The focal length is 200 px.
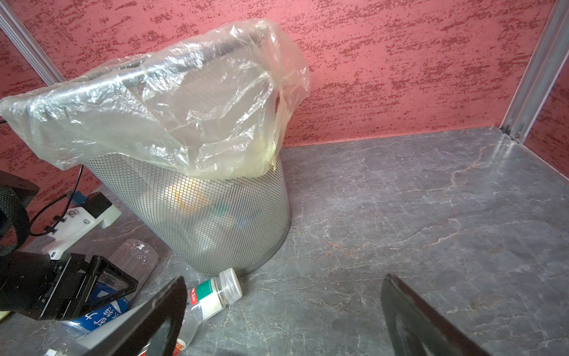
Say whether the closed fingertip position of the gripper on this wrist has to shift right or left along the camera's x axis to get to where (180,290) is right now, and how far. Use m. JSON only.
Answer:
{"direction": "left", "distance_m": 0.045}

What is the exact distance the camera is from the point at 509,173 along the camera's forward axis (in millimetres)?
346

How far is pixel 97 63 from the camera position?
562 millimetres

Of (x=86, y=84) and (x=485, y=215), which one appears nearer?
(x=86, y=84)

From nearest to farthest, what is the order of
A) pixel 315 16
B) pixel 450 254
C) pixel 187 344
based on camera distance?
pixel 187 344 → pixel 450 254 → pixel 315 16

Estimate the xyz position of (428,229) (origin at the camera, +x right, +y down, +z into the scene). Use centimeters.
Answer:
(22.5, 8.0, 30.5)

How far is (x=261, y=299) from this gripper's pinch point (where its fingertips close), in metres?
0.223

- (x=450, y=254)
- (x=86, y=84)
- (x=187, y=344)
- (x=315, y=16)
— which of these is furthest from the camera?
(x=315, y=16)

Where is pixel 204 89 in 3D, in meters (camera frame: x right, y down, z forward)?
(-0.056, -0.057, 0.146)

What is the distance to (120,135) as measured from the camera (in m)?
0.144

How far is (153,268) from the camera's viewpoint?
0.362m

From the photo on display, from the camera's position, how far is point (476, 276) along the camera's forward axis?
0.809 ft

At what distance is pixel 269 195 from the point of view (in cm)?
28.0

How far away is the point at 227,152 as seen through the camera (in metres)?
0.166

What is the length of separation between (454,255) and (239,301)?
30.3 cm

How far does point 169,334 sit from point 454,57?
0.595 meters

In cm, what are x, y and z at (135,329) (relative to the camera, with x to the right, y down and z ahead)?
(-4.7, 4.8, 6.5)

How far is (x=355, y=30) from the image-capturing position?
1.352ft

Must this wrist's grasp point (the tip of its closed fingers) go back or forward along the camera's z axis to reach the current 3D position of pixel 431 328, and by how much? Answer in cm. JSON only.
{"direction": "back", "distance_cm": 3.1}

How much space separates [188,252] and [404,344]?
26.8 centimetres

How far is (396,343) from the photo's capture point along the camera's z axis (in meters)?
0.082

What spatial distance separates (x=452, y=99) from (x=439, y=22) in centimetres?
16.3

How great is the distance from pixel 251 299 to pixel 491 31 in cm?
62.0

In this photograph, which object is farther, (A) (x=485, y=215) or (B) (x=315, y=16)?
(B) (x=315, y=16)

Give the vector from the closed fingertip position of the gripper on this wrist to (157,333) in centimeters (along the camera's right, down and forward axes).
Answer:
(-4.8, 0.9, -1.6)

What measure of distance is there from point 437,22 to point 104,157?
1.849 feet

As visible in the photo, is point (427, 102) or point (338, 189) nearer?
point (338, 189)
